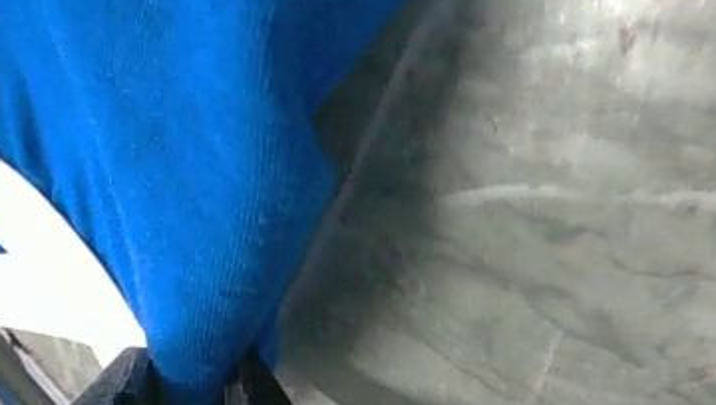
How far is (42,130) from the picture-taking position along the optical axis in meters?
0.15

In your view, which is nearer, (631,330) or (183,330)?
(631,330)

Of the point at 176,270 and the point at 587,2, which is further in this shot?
the point at 176,270

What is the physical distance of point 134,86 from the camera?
0.11 metres

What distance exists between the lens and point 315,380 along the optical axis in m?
0.15

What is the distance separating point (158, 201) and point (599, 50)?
59 mm

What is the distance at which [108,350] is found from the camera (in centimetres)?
17.2

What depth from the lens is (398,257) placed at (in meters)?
0.12

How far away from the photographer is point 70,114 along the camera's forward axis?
136 millimetres

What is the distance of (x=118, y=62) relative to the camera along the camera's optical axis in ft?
0.36

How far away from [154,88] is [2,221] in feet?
0.24

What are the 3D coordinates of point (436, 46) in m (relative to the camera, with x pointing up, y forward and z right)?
(0.016, 0.095, 0.008)

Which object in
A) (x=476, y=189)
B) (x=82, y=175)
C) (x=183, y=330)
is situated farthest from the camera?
(x=82, y=175)

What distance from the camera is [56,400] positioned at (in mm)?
299

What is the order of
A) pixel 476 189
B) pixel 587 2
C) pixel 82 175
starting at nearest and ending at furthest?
pixel 587 2, pixel 476 189, pixel 82 175

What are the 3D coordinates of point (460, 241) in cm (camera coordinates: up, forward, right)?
(-0.5, 10.6, 1.2)

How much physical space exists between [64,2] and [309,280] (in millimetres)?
55

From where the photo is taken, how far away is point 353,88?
0.11 metres

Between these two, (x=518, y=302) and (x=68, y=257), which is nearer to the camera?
(x=518, y=302)

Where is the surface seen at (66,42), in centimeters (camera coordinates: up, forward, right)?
(2.1, 11.2, -3.9)

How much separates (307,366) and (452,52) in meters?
0.07
